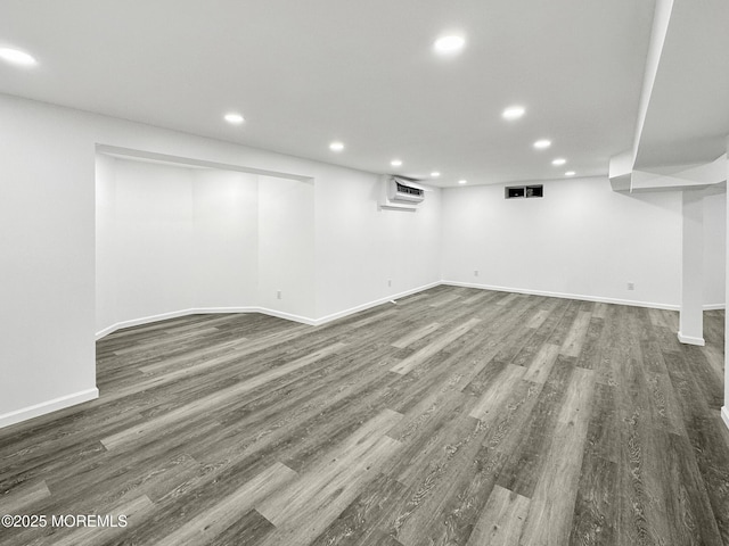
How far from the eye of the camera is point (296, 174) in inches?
185

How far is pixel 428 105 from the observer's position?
2742mm

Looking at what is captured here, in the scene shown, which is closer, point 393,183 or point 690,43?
point 690,43

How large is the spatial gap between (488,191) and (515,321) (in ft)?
12.1

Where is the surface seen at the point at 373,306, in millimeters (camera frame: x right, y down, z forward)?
(161, 635, 6332)

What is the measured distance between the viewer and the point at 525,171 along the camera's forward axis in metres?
5.86

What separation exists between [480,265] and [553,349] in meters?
4.28

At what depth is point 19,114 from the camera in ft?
8.20

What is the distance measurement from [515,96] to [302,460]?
2.97 m

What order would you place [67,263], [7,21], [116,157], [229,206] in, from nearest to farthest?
1. [7,21]
2. [67,263]
3. [116,157]
4. [229,206]

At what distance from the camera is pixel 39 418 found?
8.52 ft

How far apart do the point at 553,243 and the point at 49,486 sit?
7.96 m

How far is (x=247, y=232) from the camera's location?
5.85 m

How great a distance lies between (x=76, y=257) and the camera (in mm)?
2801

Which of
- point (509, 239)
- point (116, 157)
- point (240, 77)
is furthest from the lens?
point (509, 239)

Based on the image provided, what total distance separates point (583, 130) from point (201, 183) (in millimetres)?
5524

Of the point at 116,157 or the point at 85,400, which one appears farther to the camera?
the point at 116,157

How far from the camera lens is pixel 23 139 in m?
2.52

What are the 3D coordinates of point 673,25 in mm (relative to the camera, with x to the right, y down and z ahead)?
(1059, -848, 1147)

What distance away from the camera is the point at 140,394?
2973 millimetres

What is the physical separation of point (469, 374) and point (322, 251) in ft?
9.37

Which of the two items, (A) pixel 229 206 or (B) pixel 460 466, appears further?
(A) pixel 229 206

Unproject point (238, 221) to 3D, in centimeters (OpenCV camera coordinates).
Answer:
(-219, -90, 583)
